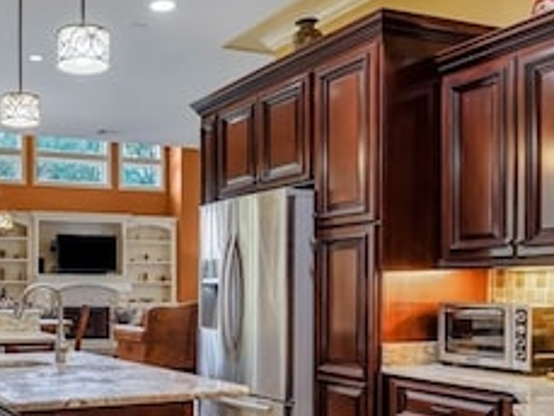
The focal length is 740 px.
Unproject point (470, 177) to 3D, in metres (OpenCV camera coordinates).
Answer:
(0.83, -0.12, 3.75)

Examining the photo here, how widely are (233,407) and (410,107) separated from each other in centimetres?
178

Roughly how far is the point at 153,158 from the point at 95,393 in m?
10.8

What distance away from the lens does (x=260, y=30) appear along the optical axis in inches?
234

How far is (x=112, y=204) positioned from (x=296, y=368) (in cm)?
892

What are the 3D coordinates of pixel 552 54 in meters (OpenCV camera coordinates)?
(1.04, -0.59, 3.45)

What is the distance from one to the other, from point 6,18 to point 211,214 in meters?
2.25

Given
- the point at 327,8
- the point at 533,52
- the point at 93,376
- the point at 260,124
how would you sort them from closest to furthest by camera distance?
the point at 93,376 < the point at 533,52 < the point at 260,124 < the point at 327,8

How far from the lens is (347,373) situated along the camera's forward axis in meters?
3.72

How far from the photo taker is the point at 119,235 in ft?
40.3

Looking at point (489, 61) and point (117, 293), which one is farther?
point (117, 293)

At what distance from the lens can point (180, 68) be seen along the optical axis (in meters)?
6.97

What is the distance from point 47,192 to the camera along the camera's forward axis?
11.6 m

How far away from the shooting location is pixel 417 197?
3836 mm

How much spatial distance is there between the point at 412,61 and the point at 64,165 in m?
8.98

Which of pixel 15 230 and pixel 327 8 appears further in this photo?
pixel 15 230

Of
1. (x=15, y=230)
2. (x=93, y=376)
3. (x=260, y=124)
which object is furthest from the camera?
(x=15, y=230)

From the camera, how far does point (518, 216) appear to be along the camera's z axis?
351 centimetres

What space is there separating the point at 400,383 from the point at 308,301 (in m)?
0.64

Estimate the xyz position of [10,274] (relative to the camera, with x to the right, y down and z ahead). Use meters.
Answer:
(-4.19, 1.03, 11.19)

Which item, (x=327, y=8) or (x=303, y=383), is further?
(x=327, y=8)

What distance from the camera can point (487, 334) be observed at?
11.7 feet

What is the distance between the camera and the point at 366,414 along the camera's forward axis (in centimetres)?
360
